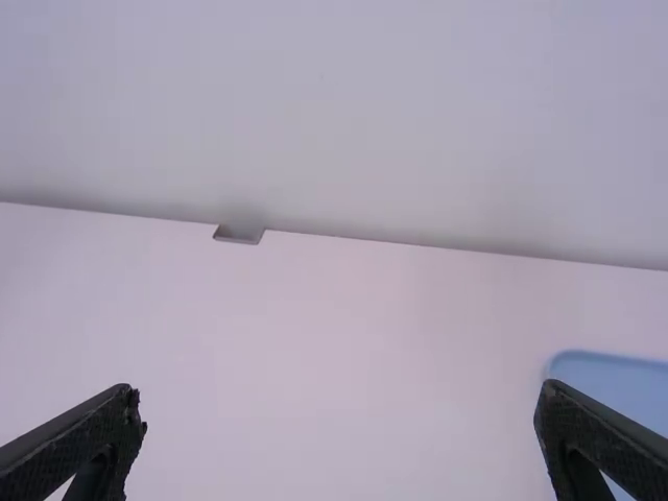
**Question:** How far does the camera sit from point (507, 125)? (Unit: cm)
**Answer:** approx. 41.2 centimetres

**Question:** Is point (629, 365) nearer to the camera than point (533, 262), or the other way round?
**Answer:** point (629, 365)

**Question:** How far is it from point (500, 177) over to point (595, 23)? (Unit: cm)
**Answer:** approx. 16.0 centimetres

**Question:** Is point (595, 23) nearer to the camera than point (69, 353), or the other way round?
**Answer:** point (595, 23)

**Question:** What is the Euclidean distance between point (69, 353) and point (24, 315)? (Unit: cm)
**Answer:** approx. 8.8 centimetres

